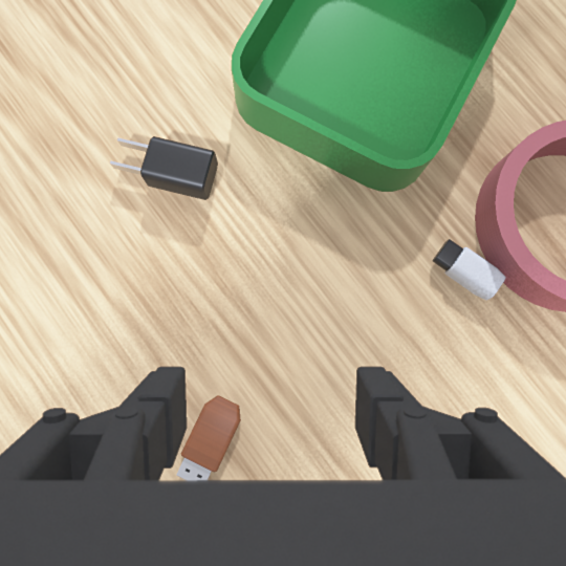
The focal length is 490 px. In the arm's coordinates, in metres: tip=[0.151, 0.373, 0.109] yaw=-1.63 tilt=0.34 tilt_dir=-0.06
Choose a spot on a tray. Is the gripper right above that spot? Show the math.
Tray: pixel (364, 79)
Spot straight below the gripper: (270, 384)
Error right in the picture ~ 0.050 m
Error up in the picture ~ 0.162 m
Picture right, in the arm's axes = (cos(yaw), sin(yaw)) = (cos(-1.63), sin(-1.63)) = (-0.059, -0.998)
Picture up, in the arm's axes = (-sin(yaw), cos(yaw)) = (0.998, -0.059)
Move = error right * picture right + error up * picture up = 0.050 * (-0.059, -0.998) + 0.162 * (0.998, -0.059) = (0.159, -0.059) m
New position = tip + move = (0.151, 0.373) + (0.159, -0.059) = (0.310, 0.314) m
Length of the move = sqrt(0.159**2 + (-0.059)**2) = 0.170 m
Lined up (within 0.02 m)? 0.170 >= 0.02, so no
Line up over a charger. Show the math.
Charger: pixel (174, 167)
Spot straight below the gripper: (270, 384)
Error right in the picture ~ -0.047 m
Error up in the picture ~ 0.105 m
Picture right, in the arm's axes = (cos(yaw), sin(yaw)) = (cos(-1.63), sin(-1.63)) = (-0.059, -0.998)
Picture up, in the arm's axes = (-sin(yaw), cos(yaw)) = (0.998, -0.059)
Move = error right * picture right + error up * picture up = -0.047 * (-0.059, -0.998) + 0.105 * (0.998, -0.059) = (0.108, 0.041) m
New position = tip + move = (0.151, 0.373) + (0.108, 0.041) = (0.259, 0.414) m
Length of the move = sqrt(0.108**2 + 0.041**2) = 0.116 m
Lined up to begin with (within 0.02 m)? 0.116 >= 0.02, so no
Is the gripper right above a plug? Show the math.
Plug: pixel (210, 439)
Spot straight below the gripper: (270, 384)
Error right in the picture ~ -0.029 m
Error up in the picture ~ -0.025 m
Picture right, in the arm's axes = (cos(yaw), sin(yaw)) = (cos(-1.63), sin(-1.63)) = (-0.059, -0.998)
Picture up, in the arm's axes = (-sin(yaw), cos(yaw)) = (0.998, -0.059)
Move = error right * picture right + error up * picture up = -0.029 * (-0.059, -0.998) + (-0.025) * (0.998, -0.059) = (-0.023, 0.030) m
New position = tip + move = (0.151, 0.373) + (-0.023, 0.030) = (0.128, 0.403) m
Length of the move = sqrt((-0.023)**2 + 0.030**2) = 0.038 m
Lined up (within 0.02 m)? 0.038 >= 0.02, so no
